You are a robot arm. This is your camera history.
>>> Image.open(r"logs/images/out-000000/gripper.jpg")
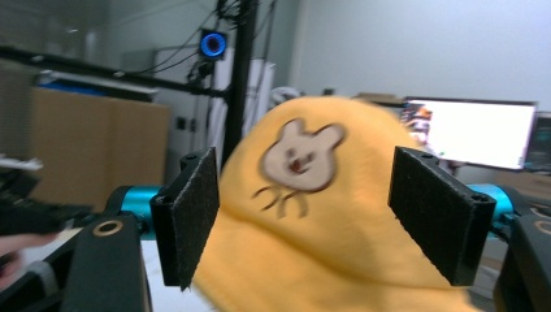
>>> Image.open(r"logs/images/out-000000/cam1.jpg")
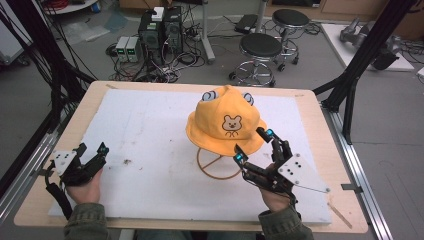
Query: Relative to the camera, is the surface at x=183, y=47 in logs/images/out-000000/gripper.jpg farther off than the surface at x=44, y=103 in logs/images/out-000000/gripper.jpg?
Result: yep
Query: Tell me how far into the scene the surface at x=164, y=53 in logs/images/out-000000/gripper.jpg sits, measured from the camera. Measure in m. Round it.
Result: about 2.5 meters
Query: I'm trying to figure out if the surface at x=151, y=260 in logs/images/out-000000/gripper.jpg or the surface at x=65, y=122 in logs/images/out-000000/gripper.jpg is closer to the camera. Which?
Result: the surface at x=151, y=260 in logs/images/out-000000/gripper.jpg
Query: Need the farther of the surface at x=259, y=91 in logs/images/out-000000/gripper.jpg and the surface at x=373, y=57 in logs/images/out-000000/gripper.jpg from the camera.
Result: the surface at x=373, y=57 in logs/images/out-000000/gripper.jpg
